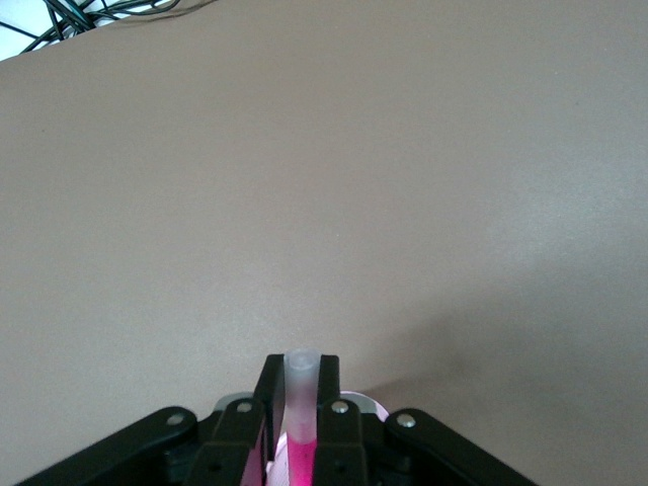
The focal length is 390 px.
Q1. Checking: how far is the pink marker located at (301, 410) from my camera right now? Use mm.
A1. That's 155 millimeters.

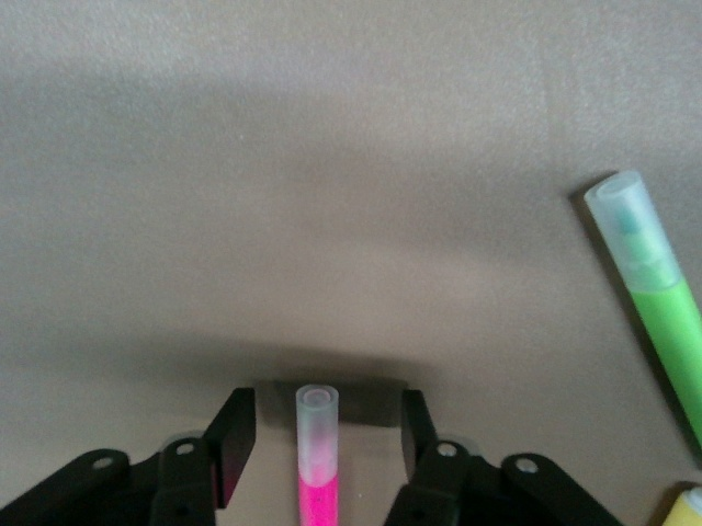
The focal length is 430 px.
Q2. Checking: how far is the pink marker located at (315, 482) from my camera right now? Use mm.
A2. That's 164 millimeters.

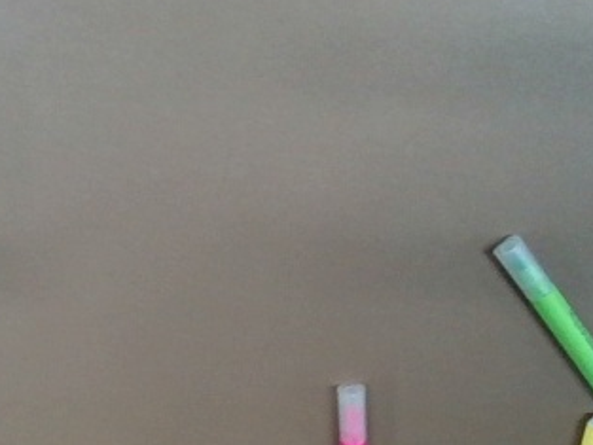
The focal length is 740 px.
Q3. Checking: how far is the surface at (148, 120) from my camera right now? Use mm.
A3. That's 374 millimeters.

